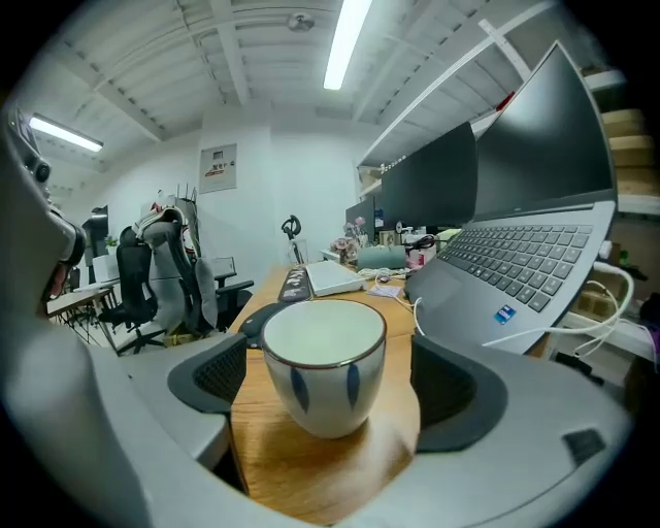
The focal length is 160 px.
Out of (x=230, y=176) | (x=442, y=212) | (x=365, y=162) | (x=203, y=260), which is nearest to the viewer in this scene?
(x=442, y=212)

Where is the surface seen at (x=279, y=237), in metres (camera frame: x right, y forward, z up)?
(-0.538, 1.803, 0.302)

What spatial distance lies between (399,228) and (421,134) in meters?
1.278

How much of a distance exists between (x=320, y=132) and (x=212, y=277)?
2.238 metres

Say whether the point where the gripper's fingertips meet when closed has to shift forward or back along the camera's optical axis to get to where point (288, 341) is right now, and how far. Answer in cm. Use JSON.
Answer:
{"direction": "back", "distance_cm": 3.2}

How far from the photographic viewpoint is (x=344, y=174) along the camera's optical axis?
195.3 centimetres

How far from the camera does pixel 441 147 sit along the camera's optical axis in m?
0.443

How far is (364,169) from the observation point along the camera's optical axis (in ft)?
6.131

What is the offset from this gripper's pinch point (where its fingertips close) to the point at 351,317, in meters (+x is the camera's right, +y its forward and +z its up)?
(0.024, -0.012, 0.019)

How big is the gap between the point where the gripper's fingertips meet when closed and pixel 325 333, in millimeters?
30

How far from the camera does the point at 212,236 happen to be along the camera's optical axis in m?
1.563

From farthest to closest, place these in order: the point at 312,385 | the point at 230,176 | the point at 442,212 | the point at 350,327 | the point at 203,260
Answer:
the point at 230,176, the point at 203,260, the point at 442,212, the point at 350,327, the point at 312,385

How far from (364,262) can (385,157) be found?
1749 millimetres

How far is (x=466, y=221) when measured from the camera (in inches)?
16.49

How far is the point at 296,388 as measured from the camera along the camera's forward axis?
0.063 metres

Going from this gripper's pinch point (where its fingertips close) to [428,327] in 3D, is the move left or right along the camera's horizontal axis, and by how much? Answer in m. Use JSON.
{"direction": "right", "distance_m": 0.146}

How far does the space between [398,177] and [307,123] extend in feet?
6.270

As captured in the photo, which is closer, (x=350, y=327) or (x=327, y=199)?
(x=350, y=327)

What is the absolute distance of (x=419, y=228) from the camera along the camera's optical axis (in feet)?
2.244

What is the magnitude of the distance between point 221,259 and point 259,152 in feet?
4.373

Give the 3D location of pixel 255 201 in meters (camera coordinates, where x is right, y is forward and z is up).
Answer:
(-0.799, 1.626, 0.704)

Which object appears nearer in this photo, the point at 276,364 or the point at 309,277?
the point at 276,364

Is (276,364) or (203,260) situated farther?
(203,260)

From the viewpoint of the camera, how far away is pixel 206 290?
77.2 centimetres

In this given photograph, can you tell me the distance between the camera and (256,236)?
5.552 feet

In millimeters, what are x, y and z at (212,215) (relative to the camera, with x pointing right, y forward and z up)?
(-1292, 1523, 553)

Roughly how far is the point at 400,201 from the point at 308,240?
4.411 feet
